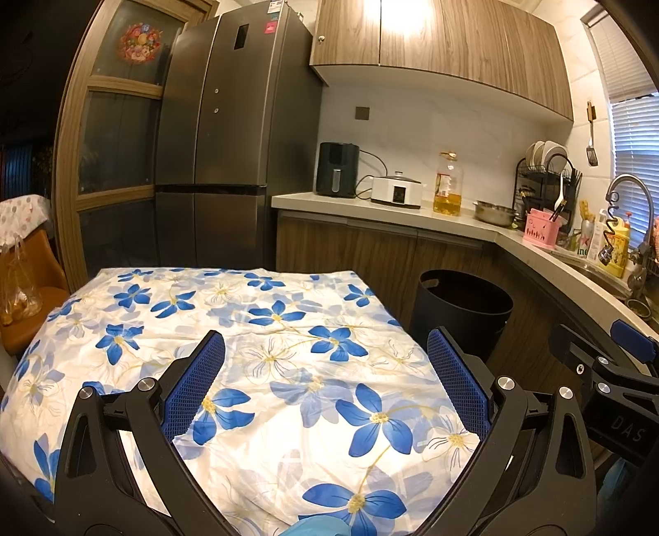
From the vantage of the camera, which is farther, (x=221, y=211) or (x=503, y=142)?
(x=503, y=142)

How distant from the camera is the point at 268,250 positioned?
1.128 m

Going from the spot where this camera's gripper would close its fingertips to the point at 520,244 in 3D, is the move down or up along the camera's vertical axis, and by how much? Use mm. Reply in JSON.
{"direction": "up", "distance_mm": 94}

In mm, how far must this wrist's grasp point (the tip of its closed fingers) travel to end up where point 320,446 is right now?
188

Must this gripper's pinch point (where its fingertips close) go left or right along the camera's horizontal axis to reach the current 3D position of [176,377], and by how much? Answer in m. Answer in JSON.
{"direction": "left", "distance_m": 0.053}

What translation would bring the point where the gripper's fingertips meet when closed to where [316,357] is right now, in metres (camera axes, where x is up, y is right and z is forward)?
(-0.103, -0.014, 0.219)

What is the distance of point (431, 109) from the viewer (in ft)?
4.077

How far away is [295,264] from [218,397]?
92.0 cm

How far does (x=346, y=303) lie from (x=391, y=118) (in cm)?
129.8

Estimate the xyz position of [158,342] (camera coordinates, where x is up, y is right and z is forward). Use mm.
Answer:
(-124, -259, 310)

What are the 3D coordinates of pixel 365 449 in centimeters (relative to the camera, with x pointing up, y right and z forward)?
(-20.7, 4.4, 21.9)

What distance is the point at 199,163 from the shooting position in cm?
98.0

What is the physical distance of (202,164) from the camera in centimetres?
97.9

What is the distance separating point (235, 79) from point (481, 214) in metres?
1.402

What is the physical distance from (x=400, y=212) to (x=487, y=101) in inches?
39.45

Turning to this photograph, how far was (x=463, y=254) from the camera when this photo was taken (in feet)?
3.077

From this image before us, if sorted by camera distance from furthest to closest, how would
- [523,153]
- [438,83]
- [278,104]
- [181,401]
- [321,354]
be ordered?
[523,153] → [438,83] → [278,104] → [321,354] → [181,401]

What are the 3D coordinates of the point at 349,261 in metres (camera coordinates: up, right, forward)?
(0.006, 0.100, 1.080)

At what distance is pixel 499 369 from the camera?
2.111ft

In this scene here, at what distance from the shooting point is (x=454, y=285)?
580 millimetres

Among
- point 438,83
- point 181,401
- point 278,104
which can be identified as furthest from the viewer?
point 438,83

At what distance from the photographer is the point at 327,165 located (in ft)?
4.151

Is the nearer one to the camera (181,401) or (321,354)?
(181,401)

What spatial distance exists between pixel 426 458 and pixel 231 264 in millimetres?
1070

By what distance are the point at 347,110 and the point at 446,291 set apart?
132.0 cm

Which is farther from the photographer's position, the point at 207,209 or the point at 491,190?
the point at 491,190

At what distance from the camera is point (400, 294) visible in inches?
41.76
